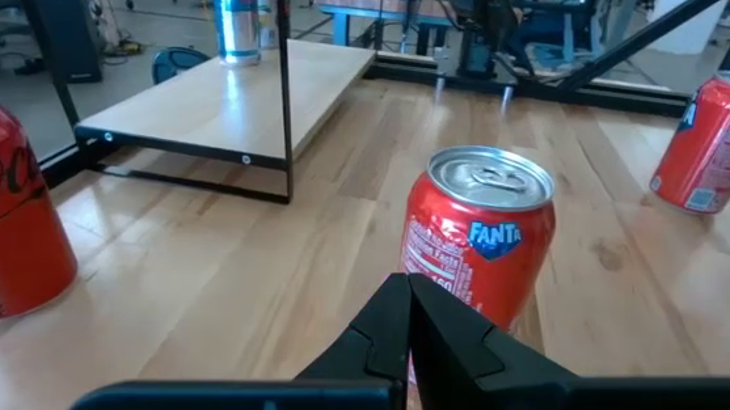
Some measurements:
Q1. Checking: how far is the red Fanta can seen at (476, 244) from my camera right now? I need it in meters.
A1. Looks like 0.164 meters.

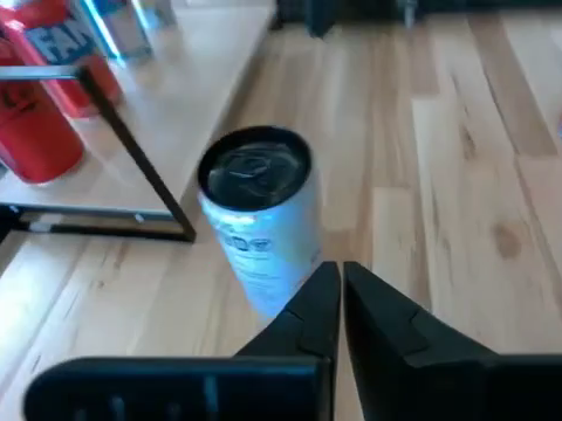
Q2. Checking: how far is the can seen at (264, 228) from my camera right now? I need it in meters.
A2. Looks like 0.170 meters.

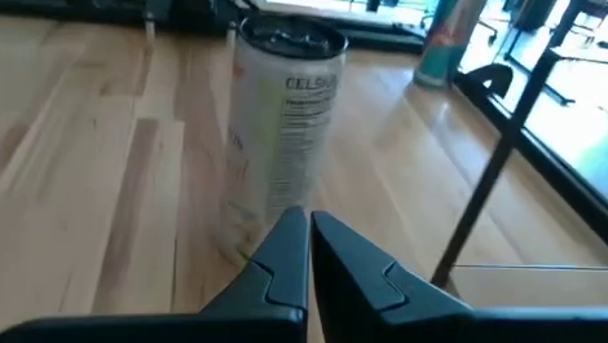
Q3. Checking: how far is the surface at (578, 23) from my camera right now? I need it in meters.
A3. Looks like 3.582 meters.

